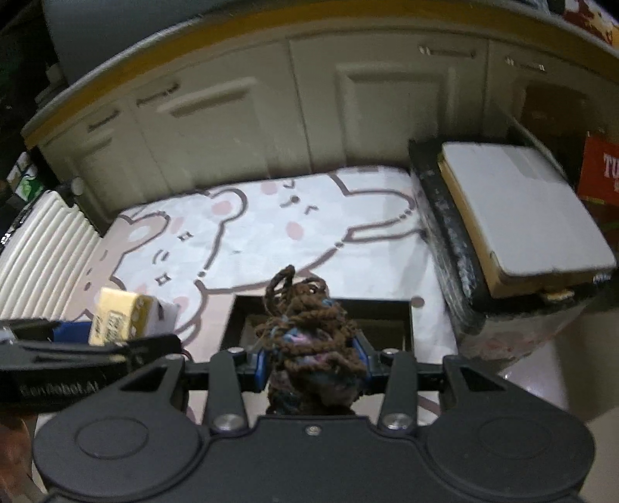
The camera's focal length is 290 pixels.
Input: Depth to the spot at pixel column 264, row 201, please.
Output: 53.4 cm
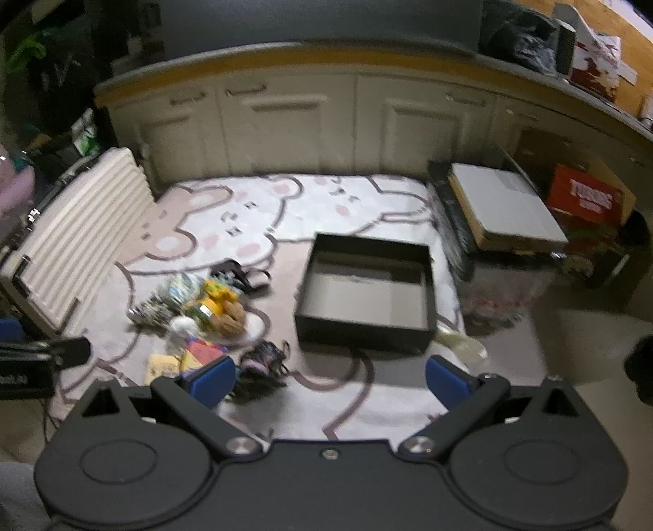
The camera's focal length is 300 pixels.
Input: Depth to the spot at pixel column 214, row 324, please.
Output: 43.4 cm
